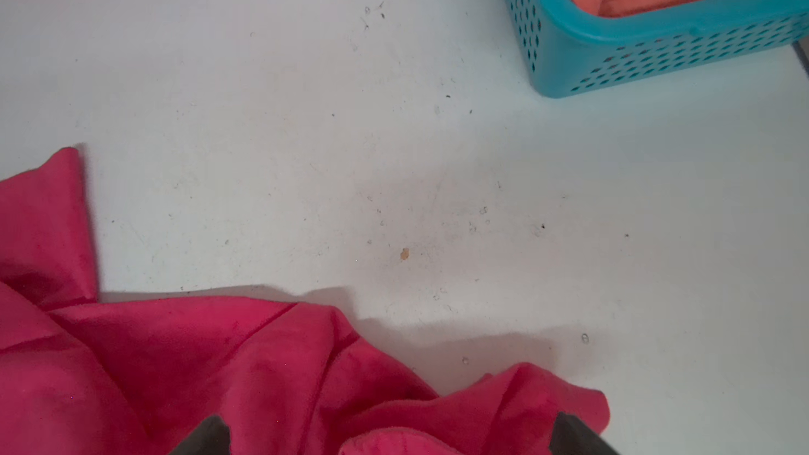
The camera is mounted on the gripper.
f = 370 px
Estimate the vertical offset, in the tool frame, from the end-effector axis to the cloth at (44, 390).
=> Down: 9.3 cm.
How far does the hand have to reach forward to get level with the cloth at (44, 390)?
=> Roughly 9.5 cm.
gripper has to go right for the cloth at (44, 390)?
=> no
